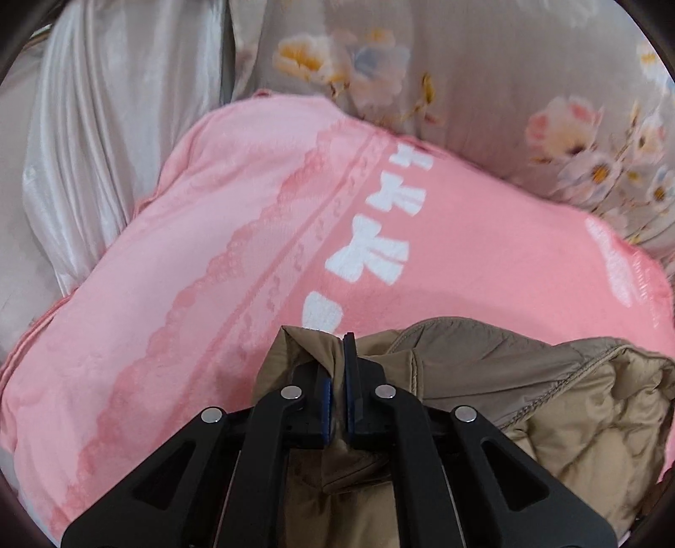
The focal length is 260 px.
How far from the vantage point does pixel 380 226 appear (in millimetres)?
349

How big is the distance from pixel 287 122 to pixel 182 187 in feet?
0.715

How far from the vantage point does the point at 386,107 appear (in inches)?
18.93

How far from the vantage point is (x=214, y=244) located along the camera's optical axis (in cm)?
30.5

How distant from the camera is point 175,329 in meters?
0.222

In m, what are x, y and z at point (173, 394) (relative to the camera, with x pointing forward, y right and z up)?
(0.177, -0.145, -0.107)

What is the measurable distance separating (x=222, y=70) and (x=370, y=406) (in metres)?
0.624

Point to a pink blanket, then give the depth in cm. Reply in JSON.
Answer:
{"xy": [211, 274], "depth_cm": 27.4}

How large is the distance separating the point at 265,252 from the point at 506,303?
0.315m

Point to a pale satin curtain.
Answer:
(106,127)

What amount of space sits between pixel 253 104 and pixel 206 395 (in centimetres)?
51.3

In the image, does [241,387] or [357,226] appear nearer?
[241,387]

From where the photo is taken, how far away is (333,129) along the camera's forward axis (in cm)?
43.3

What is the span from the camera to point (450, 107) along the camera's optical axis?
41.3 centimetres

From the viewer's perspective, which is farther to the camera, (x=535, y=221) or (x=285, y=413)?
(x=535, y=221)

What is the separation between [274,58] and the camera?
1.335ft

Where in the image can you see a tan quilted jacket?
(549, 392)

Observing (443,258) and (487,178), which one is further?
(487,178)

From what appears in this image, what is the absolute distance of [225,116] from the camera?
404 millimetres

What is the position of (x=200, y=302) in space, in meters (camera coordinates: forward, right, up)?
(0.247, -0.145, -0.030)
